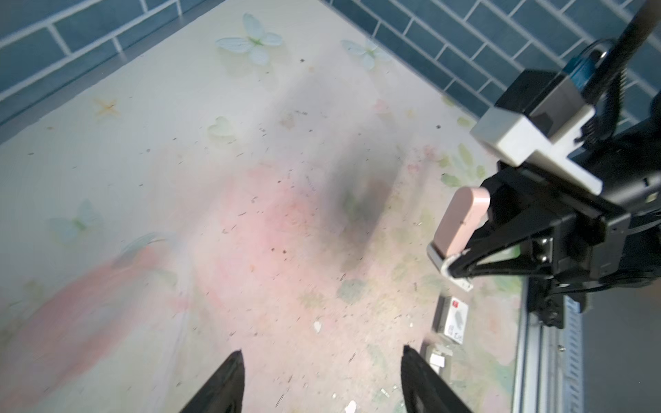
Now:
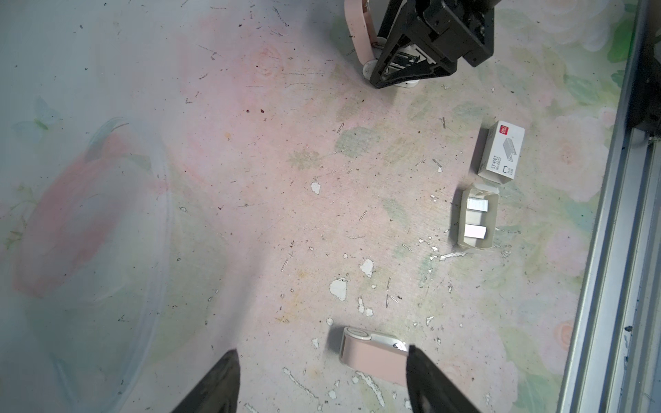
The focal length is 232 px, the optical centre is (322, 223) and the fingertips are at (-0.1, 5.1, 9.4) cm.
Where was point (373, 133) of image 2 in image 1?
[366, 286]
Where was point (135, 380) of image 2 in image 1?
out of view
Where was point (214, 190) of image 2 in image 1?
[230, 316]
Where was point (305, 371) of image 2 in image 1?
out of view
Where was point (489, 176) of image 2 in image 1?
[445, 337]
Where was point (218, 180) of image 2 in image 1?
[236, 307]
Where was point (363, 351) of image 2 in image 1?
out of view
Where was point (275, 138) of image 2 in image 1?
[291, 276]
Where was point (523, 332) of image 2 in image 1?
out of view
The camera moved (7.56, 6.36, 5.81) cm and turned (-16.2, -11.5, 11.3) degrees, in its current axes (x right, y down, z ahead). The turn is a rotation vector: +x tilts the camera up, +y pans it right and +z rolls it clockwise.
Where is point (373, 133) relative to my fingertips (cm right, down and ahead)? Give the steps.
Match in image 1: (366, 286)
Lens distortion: small, but non-square pixels can throw off triangulation
Depth: about 25.5 cm
Right of the camera: about 5.7 cm
Down from the camera: about -9.4 cm
From the fingertips = (right, down, depth) - fingertips = (5.7, -9.4, 25.5) - (-0.1, 5.1, 9.4) = (5.8, -14.5, 16.1) cm
Is that point where the fingertips would close? no
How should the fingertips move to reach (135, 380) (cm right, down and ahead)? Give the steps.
Match in image 1: out of view, so can't triangulate
Depth: about 21.5 cm
Right of the camera: about -17.4 cm
Down from the camera: about 13.5 cm
From the fingertips = (right, down, depth) - fingertips = (-17.4, 13.5, 21.5) - (-0.1, 5.1, 9.4) = (-17.3, 8.4, 12.1) cm
Is that point where the fingertips would close? no
